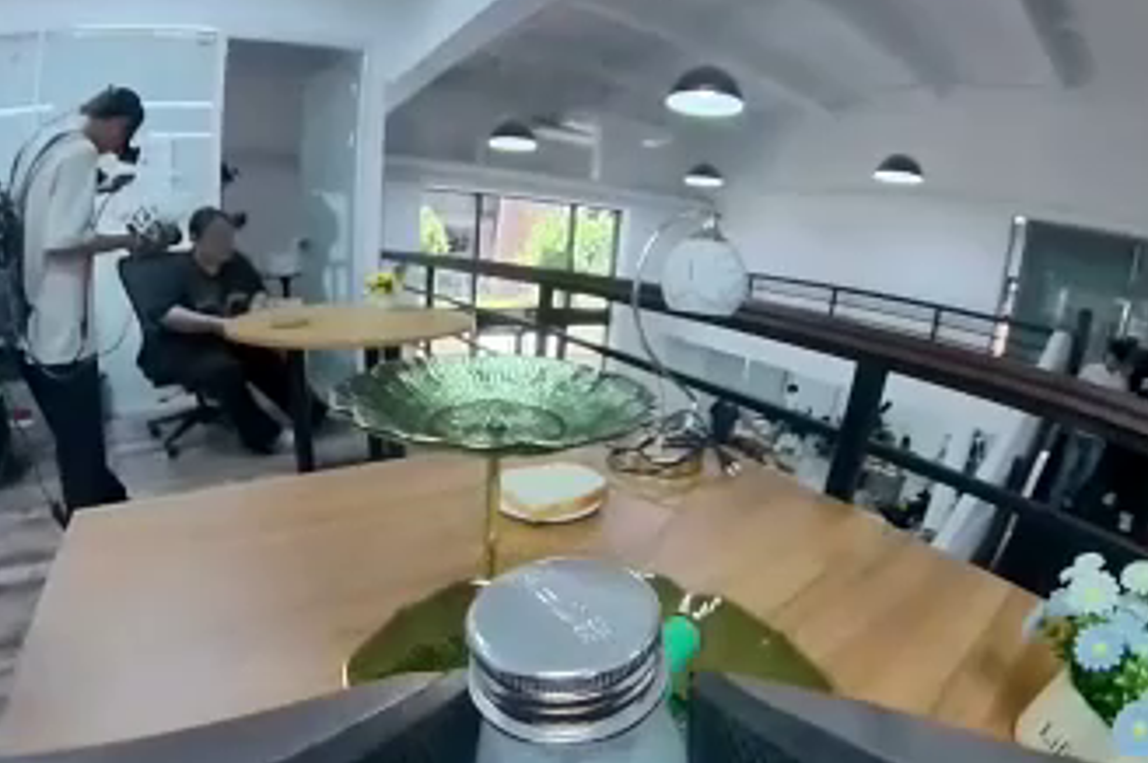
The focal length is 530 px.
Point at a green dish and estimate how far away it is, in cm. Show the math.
Pixel: (477, 404)
Opposite edges: (337, 404), (652, 404)
Size in pixels = 652 - 337 = 315 px
Physical size ≈ 16.2 cm
Distance = focal length × physical size / size in pixels = 530 × 16.2 / 315 = 27.3 cm
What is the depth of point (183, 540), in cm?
51.7
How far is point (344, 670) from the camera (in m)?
0.388
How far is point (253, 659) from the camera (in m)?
0.382
